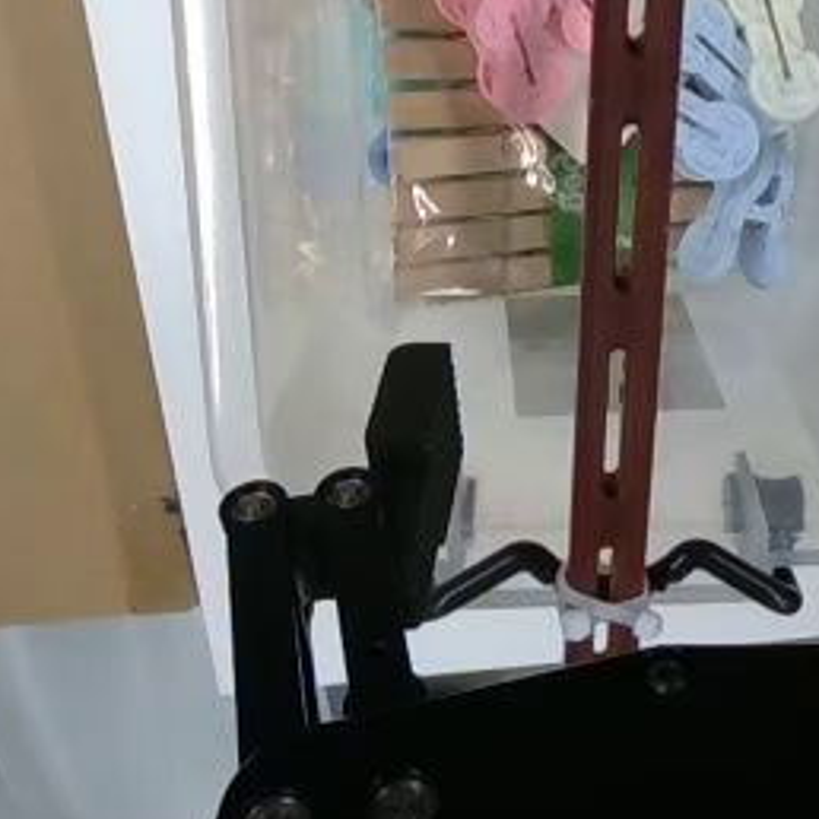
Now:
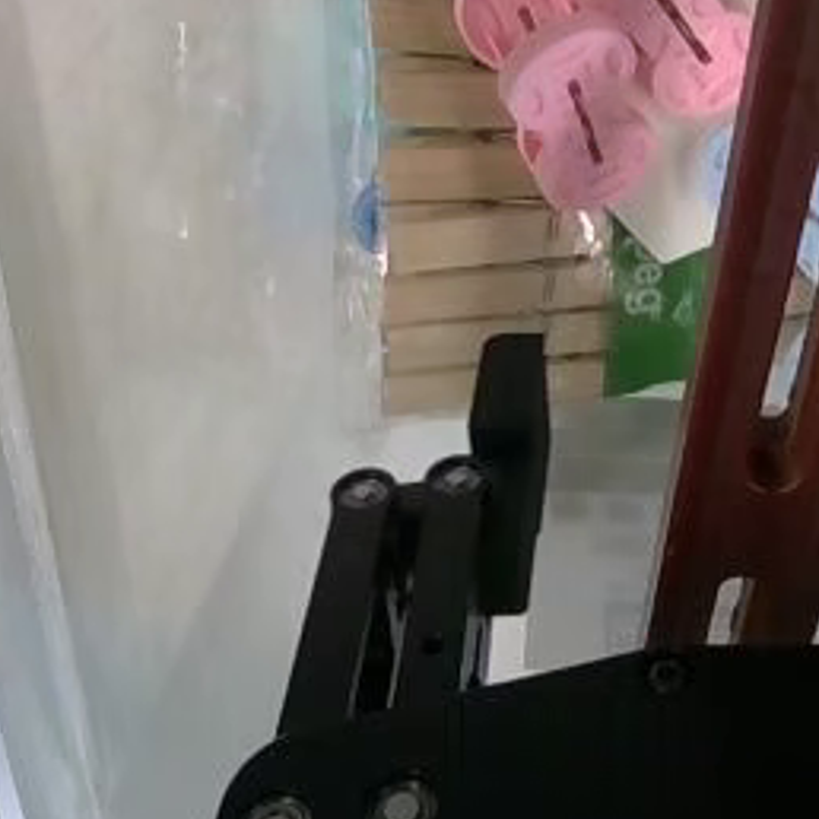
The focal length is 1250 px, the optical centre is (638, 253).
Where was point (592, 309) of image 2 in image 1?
[537, 212]
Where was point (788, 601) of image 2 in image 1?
[664, 124]
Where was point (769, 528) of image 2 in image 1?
[648, 75]
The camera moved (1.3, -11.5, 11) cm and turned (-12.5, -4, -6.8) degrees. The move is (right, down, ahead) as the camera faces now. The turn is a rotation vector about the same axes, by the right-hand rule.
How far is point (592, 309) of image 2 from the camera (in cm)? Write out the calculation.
In image 1: (537, 212)
Lens distortion: small
With the camera's turn undone = (537, 212) rotated by (12.5, 4, 6.8) degrees = (645, -73)
Disparity in y = -73 - 309 = -382 px
Pixels from centre = -73 - 253 = -326 px
Depth = (focal length × move down - pixels from centre × move ahead) / disparity = (1250 × (-11.5) - (-326) × 11) / (-382) = (-14375 - (-3586)) / (-382) = -10789 / (-382) = 28.2 cm
